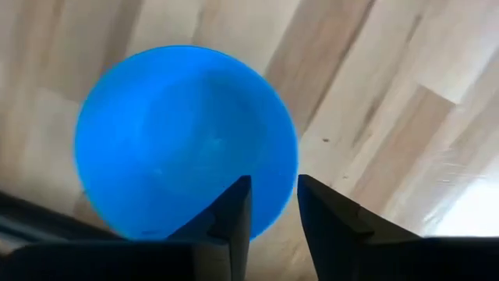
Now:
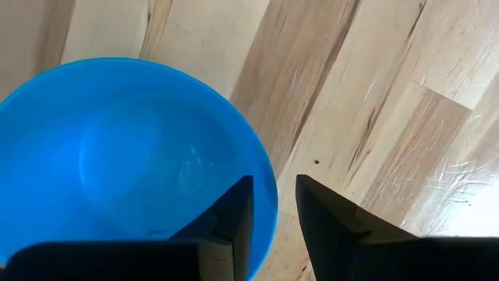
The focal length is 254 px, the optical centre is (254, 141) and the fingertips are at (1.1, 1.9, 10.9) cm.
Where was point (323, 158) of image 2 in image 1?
[332, 137]
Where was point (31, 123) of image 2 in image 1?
[114, 93]
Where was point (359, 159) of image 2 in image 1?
[361, 140]
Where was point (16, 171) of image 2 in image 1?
[98, 129]
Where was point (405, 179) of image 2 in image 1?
[398, 159]
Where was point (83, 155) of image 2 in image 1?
[139, 124]
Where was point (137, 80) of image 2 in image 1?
[194, 64]
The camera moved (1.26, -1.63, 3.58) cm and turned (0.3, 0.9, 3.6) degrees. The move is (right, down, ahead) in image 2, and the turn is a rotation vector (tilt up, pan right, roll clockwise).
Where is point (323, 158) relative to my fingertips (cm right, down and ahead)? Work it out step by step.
In image 1: (332, 137)
Lens distortion: small
Corrected for the turn = (332, 137) rotated by (-0.3, -0.9, -3.6) degrees = (327, 134)
Disparity in y = 134 - 158 = -24 px
Pixels from centre = 134 - 141 = -7 px
Depth = (focal length * move down - pixels from centre * move ahead) / disparity = (254 * (-1.63) - (-7) * 3.58) / (-24) = (-414.02 - (-25.06)) / (-24) = -388.96 / (-24) = 16.2 cm
Right of the camera = (x - centre x) * depth / focal length = (323 - 254) * 16.2 / 254 = 4.4 cm
Down from the camera = (y - centre y) * depth / focal length = (158 - 141) * 16.2 / 254 = 1.1 cm
From the fingertips = (right, down, depth) - fingertips = (4.4, 1.1, 16.2) - (1.1, 1.9, 10.9) = (3.3, -0.8, 5.3) cm
If I closed now, would that point be between the fingertips? no
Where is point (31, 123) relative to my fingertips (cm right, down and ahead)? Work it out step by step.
In image 1: (114, 93)
Lens distortion: small
Corrected for the turn = (114, 93) rotated by (-0.3, -0.9, -3.6) degrees = (106, 103)
Disparity in x = 106 - 31 = 75 px
Pixels from centre = 106 - 254 = -148 px
Depth = (focal length * move right - pixels from centre * move ahead) / disparity = (254 * 1.26 - (-148) * 3.58) / 75 = (320.04 - (-529.84)) / 75 = 849.88 / 75 = 11.3 cm
Right of the camera ≈ -10.1 cm
Down from the camera ≈ -0.8 cm
From the fingertips = (right, down, depth) - fingertips = (-10.1, -0.8, 11.3) - (1.1, 1.9, 10.9) = (-11.2, -2.7, 0.4) cm
If I closed now, would that point be between the fingertips? no
